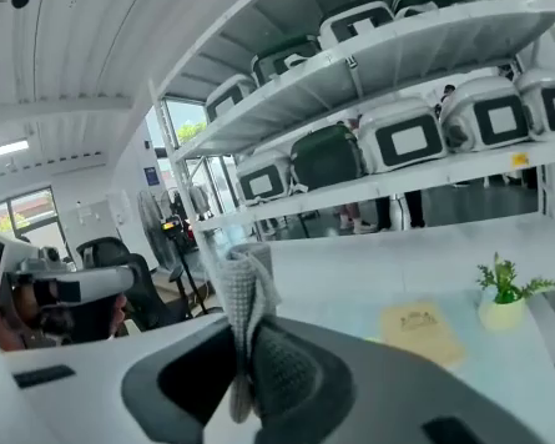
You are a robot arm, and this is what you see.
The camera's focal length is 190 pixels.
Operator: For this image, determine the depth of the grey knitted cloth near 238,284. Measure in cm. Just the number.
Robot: 8.8
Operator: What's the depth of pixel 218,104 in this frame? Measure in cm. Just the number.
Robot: 82.6
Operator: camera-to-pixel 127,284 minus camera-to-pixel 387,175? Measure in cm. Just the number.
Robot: -46.5
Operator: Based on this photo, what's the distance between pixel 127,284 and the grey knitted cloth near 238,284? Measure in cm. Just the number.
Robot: 14.7
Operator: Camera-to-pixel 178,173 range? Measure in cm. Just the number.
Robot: 95.4
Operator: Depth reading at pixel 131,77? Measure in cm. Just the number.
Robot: 146.4
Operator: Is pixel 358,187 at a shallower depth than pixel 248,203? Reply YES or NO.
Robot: YES
